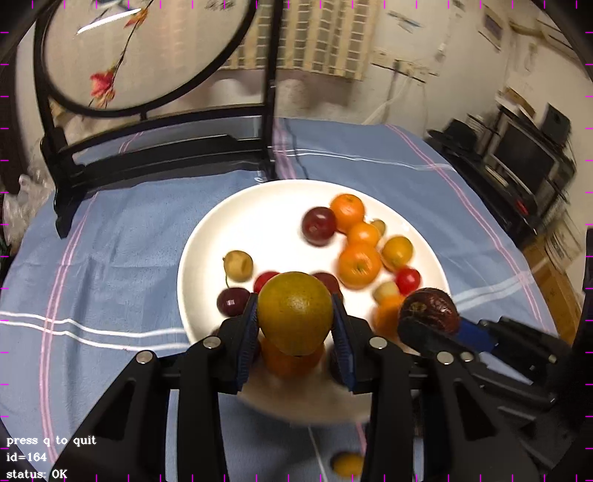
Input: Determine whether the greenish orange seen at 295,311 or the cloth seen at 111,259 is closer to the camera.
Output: greenish orange
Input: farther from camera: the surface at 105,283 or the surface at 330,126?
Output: surface at 330,126
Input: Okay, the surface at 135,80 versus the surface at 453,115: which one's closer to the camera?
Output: surface at 135,80
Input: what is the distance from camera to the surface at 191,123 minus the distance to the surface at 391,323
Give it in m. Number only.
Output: 0.266
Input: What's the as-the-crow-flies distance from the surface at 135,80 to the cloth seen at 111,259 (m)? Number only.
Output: 0.220
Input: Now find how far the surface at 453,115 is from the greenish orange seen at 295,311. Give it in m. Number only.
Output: 1.494
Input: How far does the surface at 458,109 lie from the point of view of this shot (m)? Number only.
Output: 0.908
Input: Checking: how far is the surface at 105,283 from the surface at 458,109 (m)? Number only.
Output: 1.619
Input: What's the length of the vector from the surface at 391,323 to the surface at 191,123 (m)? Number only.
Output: 0.532
